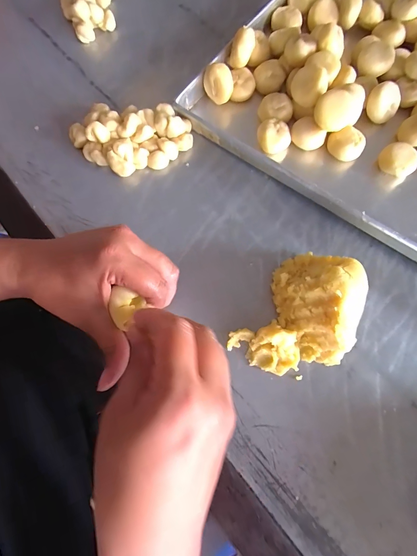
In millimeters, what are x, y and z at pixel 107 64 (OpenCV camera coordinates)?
(-136, -288, 386)

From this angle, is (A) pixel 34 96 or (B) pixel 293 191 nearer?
(B) pixel 293 191

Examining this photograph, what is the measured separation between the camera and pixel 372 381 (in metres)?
0.267

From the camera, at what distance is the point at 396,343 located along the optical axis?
0.278 metres

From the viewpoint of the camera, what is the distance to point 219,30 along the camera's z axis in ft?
1.324

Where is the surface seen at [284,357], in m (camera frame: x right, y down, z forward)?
(0.069, 0.073, 0.262)

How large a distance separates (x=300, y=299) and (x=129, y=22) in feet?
1.519

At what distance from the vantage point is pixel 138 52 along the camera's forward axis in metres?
0.392

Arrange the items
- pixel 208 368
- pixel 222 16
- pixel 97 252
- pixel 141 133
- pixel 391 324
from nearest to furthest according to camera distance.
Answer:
pixel 208 368, pixel 97 252, pixel 391 324, pixel 141 133, pixel 222 16

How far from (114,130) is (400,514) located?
45.6 cm

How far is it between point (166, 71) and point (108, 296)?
1.050ft

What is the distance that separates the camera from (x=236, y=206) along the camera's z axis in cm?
32.3

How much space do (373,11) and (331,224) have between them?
0.295 m

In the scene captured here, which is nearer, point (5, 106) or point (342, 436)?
point (342, 436)

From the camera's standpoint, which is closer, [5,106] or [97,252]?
[97,252]

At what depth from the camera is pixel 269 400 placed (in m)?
0.263

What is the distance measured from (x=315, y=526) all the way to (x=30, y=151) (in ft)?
1.564

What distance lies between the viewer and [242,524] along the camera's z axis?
225 mm

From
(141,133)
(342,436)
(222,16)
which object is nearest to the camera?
(342,436)

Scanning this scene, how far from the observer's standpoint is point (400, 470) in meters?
0.247

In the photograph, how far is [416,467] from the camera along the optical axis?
0.247 metres

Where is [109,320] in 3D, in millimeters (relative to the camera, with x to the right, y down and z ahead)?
(-81, 35, 235)

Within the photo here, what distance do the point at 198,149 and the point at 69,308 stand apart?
24.1cm
